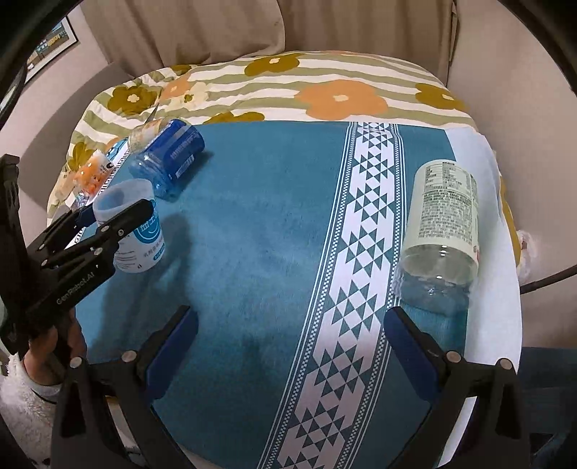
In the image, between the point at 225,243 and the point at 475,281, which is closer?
the point at 475,281

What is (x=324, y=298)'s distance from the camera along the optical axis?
169 mm

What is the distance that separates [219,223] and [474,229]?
221mm

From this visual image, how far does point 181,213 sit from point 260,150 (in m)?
0.119

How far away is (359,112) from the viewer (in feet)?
1.757

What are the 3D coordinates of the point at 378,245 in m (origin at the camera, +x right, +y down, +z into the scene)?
(0.076, 0.000, 0.180)

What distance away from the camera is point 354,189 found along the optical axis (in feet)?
0.679

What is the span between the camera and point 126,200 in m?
0.165

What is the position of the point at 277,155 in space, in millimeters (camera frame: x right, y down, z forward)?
(-14, -105, 243)

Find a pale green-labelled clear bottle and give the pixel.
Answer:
(441, 235)

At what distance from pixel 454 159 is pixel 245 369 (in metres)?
0.322

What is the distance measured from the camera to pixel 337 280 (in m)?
0.173

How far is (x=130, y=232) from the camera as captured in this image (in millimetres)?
137

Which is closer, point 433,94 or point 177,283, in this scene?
point 177,283

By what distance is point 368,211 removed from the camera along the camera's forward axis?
0.639 feet

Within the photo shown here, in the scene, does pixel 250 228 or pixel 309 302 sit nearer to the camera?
pixel 309 302

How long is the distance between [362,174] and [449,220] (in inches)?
4.58

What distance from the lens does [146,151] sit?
0.200 meters
